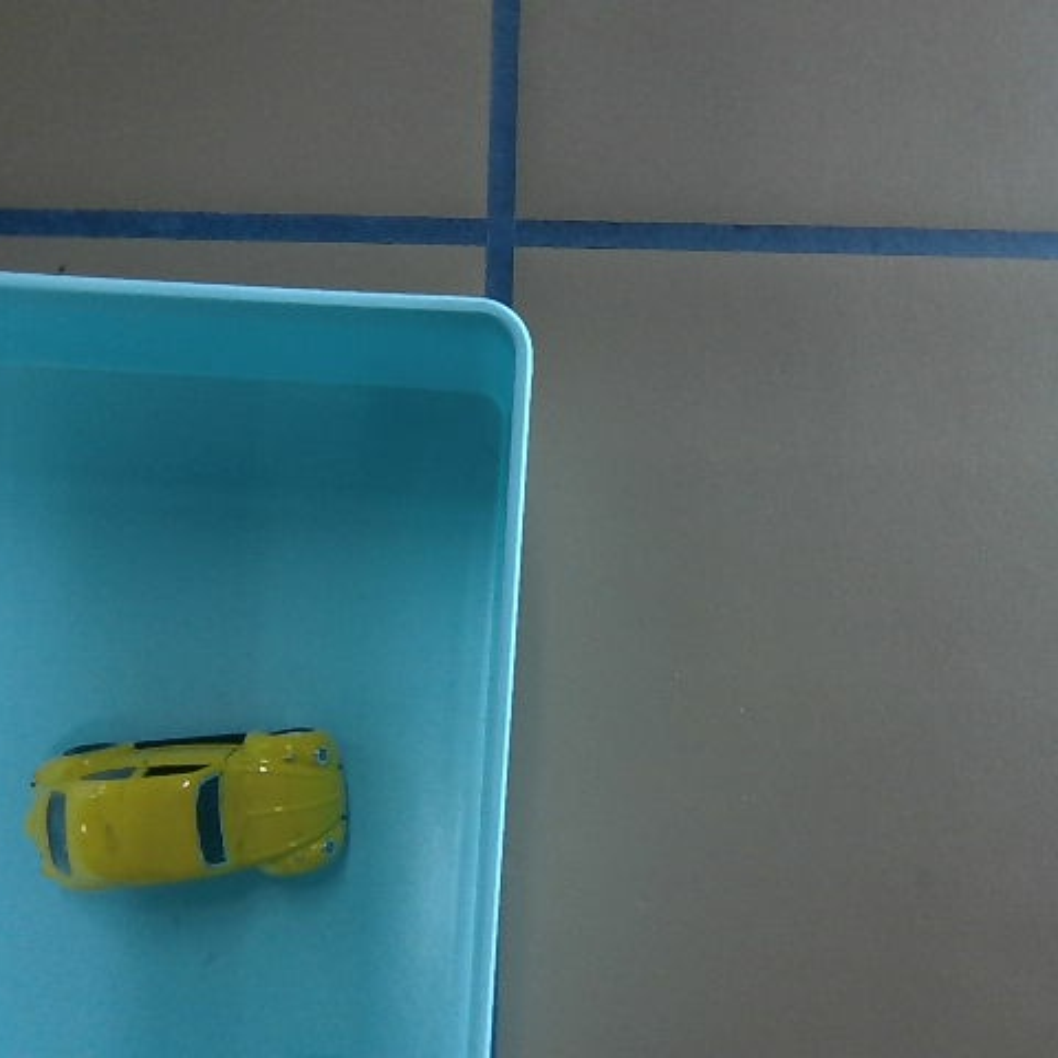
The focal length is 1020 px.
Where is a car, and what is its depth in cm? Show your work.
Pixel: (203, 805)
Opposite edges: (26, 822), (345, 797)
Apparent size = √((345 − 26)² + (822 − 797)²) = 320 px
Actual size ≈ 10.6 cm
Depth = focal length × actual size / apparent size = 1020 × 10.6 / 320 = 33.8 cm
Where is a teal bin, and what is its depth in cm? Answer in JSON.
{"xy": [164, 508], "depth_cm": 37.1}
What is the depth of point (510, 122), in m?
0.377
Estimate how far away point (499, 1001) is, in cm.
37.4
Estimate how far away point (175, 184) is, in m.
0.374
